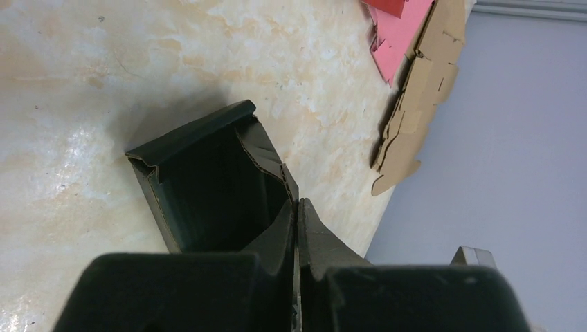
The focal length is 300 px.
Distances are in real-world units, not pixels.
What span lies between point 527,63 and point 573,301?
1.698ft

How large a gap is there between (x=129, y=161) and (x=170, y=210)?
0.126ft

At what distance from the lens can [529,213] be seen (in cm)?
65.1

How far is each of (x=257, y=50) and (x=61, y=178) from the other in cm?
14.7

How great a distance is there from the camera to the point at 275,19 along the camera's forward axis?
0.731 ft

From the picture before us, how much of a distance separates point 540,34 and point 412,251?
1.927ft

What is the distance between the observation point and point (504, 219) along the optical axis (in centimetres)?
67.3

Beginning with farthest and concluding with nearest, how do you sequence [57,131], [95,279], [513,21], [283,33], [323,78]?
[513,21]
[323,78]
[283,33]
[57,131]
[95,279]

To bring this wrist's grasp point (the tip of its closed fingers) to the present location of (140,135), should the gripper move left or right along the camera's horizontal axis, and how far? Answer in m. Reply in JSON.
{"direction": "left", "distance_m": 0.092}

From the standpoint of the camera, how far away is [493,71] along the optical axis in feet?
2.347

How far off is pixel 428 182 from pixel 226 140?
2.240 ft

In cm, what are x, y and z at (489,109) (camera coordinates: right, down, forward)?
(45.9, -13.6, 71.2)

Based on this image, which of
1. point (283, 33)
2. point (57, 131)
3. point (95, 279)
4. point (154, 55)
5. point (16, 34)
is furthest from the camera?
point (283, 33)

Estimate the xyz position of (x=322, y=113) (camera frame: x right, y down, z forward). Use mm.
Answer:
(27, -58, 330)

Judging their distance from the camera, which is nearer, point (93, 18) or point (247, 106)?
point (93, 18)

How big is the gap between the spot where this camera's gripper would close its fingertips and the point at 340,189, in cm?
31.4

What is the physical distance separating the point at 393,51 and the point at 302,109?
184 millimetres

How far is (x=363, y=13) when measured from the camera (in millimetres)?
320

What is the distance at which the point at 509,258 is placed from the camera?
0.660 meters

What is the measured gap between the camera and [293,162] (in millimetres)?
319

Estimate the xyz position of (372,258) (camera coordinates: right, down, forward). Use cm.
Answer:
(20.3, 25.1, 81.2)

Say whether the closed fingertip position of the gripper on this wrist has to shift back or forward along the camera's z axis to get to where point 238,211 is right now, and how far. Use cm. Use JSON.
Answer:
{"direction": "forward", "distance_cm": 7.7}

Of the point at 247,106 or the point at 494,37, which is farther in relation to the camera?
the point at 494,37

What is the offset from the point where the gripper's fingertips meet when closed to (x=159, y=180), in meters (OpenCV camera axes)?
(-0.080, -0.011, 0.022)

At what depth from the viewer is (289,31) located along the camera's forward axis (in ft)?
0.787

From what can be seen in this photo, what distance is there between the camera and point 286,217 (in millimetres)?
117

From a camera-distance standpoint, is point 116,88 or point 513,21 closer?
point 116,88
